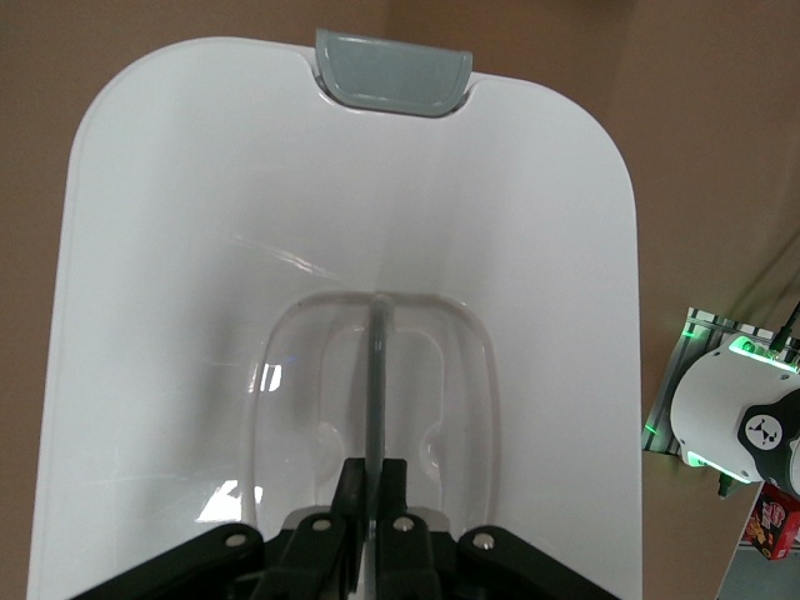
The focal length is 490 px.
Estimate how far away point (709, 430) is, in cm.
57.6
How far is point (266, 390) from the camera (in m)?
0.19
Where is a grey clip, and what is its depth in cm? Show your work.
Location: (373, 74)
Opposite edges: (318, 65), (465, 88)
Size in the image = sqrt((465 - 318)^2 + (88 - 65)^2) = 149 px
Real size ≈ 5.4 cm
Depth = focal length * real size / size in the image = 490 * 5.4 / 149 = 17.8 cm
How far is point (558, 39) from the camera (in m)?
0.45
